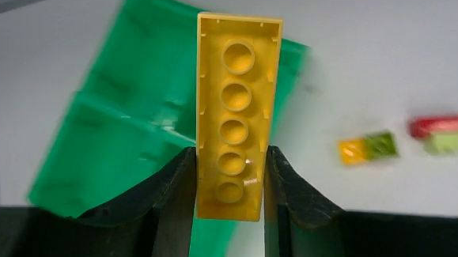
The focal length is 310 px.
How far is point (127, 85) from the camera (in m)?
0.444
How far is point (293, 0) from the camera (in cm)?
45.5
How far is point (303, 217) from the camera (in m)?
0.070
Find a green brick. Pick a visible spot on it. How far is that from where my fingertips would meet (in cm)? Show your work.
Where the fingertips would meet: pixel (226, 155), depth ≈ 14.9 cm
Green brick: pixel (380, 145), depth ≈ 36.8 cm
Forward = object depth − fingertip depth = 36.8 − 14.9 = 21.9 cm
Right of the fingertips ≈ 17.6 cm
Down from the fingertips ≈ 1.4 cm
Total distance = √(forward² + right² + down²) = √(21.9² + 17.6² + 1.4²) = 28.1 cm
